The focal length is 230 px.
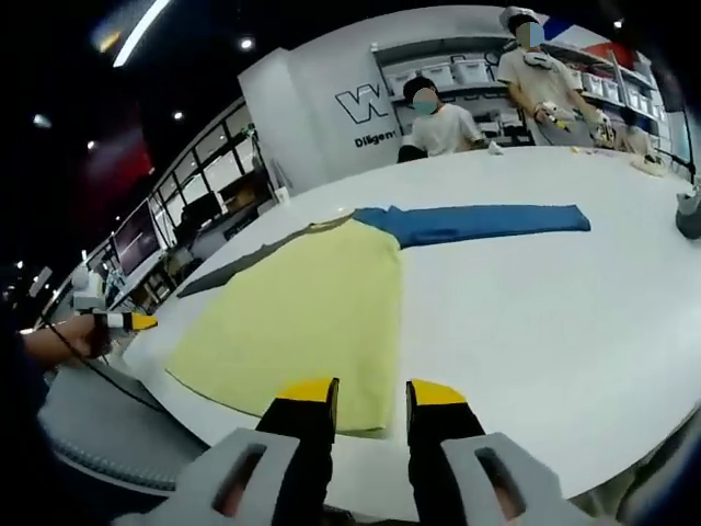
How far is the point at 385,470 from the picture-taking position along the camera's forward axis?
0.10m

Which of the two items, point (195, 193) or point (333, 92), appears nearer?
point (333, 92)

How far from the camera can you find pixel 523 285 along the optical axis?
19.0 cm

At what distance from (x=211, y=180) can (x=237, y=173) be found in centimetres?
65.8

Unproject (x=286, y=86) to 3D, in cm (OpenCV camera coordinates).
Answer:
(-94.0, -231.6, 198.3)

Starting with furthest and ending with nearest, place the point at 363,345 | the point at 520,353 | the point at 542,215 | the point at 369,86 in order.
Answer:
the point at 369,86, the point at 542,215, the point at 363,345, the point at 520,353

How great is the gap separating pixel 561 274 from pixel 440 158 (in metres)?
0.95

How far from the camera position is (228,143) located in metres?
3.19

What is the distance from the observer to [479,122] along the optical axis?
2.02 metres

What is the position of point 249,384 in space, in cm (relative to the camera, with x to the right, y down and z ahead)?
(-11.7, 10.9, 19.8)

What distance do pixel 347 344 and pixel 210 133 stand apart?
4878mm

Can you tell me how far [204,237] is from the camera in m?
2.13

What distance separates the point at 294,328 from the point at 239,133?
173.72 inches

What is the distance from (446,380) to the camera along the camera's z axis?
0.15 metres

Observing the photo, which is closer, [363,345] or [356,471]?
[356,471]

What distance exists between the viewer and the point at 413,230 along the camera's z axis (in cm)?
34.6

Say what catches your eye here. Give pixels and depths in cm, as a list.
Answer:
- blue sleeve (482, 223): 31.1 cm

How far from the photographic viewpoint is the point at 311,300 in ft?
0.94
